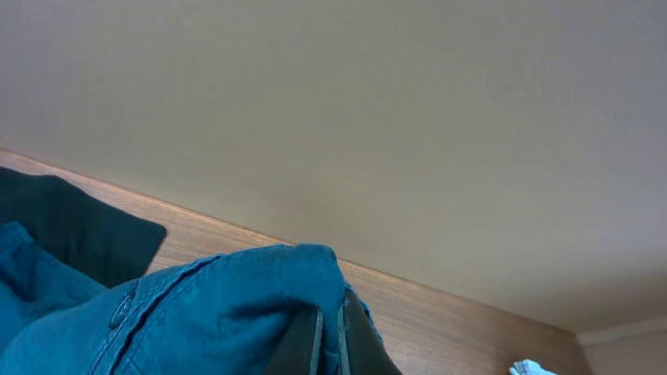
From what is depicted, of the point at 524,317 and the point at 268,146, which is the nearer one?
the point at 268,146

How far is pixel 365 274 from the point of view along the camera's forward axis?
72.5 centimetres

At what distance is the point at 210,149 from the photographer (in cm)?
49.7

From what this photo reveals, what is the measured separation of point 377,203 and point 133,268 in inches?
15.48

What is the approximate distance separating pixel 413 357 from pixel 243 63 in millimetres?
598

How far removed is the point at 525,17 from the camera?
0.329m

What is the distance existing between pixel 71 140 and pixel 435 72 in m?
0.522

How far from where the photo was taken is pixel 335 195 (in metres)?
0.558

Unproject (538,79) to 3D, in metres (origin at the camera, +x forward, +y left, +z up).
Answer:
(0.379, -0.230, 0.123)

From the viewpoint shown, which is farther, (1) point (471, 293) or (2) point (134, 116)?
(1) point (471, 293)

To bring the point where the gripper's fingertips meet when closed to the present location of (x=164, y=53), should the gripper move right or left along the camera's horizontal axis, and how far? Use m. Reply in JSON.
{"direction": "left", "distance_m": 0.195}

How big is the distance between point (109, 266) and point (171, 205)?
146 millimetres

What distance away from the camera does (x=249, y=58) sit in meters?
0.385

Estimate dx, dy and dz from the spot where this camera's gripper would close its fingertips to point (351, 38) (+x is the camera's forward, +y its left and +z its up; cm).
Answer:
(26.3, -1.9, 19.4)

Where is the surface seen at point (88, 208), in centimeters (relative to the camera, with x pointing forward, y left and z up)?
(52.8, 38.8, -3.2)

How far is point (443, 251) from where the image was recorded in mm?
667

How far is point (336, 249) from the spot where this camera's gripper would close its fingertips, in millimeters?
596

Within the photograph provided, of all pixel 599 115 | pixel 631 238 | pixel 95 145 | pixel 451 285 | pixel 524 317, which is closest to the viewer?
pixel 599 115

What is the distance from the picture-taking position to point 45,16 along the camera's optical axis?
0.361 meters

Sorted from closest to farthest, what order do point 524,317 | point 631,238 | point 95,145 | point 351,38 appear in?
point 351,38 → point 95,145 → point 631,238 → point 524,317

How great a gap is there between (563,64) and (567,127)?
9.8cm

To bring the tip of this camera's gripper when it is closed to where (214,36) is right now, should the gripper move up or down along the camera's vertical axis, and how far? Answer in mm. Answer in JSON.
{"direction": "up", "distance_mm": 199}

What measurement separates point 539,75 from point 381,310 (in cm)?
50.6

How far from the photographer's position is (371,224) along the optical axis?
2.008ft

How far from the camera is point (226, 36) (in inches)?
14.43

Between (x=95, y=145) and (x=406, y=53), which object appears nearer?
(x=406, y=53)

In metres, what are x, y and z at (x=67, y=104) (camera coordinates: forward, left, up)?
(0.449, 0.359, 0.112)
